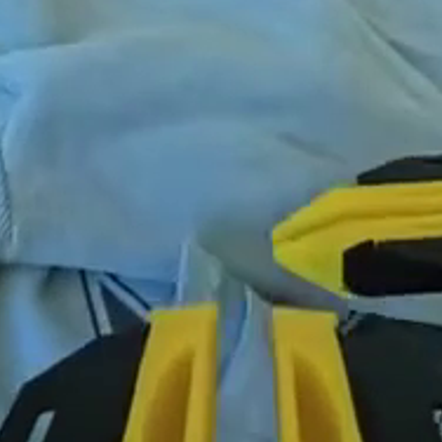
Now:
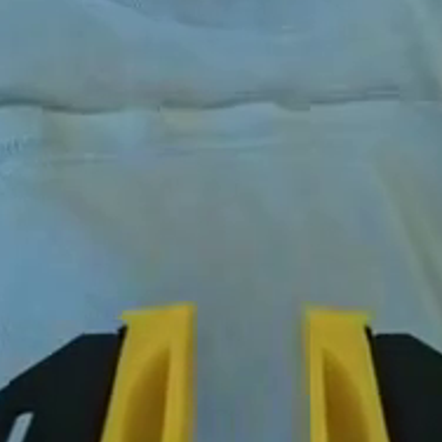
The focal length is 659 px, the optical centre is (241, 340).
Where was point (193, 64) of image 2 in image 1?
out of view
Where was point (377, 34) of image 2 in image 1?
out of view
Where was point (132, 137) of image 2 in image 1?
out of view
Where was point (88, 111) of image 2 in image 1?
out of view
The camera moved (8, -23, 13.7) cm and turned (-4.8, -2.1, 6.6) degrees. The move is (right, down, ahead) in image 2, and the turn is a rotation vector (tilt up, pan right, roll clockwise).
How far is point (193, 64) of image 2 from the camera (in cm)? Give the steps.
Same point in image 1: out of view, so can't triangulate
Estimated depth ≈ 30.7 cm
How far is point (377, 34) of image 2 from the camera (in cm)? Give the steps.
Same point in image 1: out of view, so can't triangulate
Estimated depth ≈ 37.5 cm
